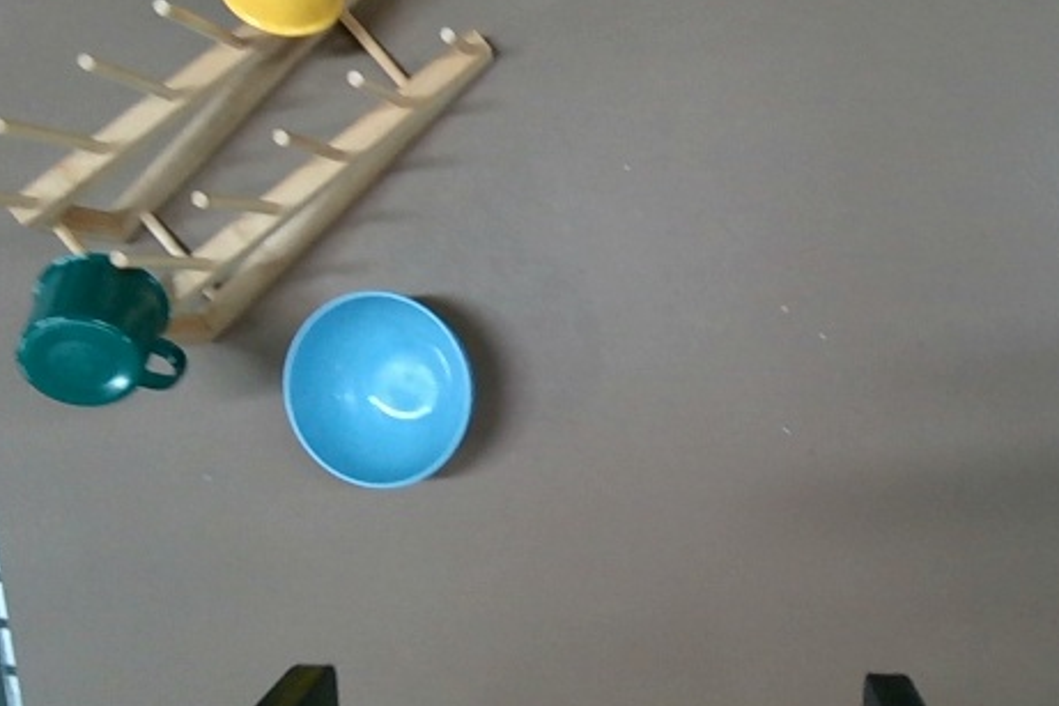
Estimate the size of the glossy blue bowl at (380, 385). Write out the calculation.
True span ≈ 13.5 cm
Opposite edges: (377, 293), (377, 486)
Apparent span = 486 - 293 = 193 px
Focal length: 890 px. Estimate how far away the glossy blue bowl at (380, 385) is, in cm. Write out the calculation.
Distance = focal length × true span / apparent span = 890 × 13.5 / 193 = 62.3 cm
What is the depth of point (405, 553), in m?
0.674
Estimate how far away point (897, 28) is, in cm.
60.1
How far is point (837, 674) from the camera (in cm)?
64.2
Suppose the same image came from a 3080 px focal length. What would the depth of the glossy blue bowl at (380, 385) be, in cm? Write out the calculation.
Distance = focal length × true span / apparent span = 3080 × 13.5 / 193 = 215.4 cm
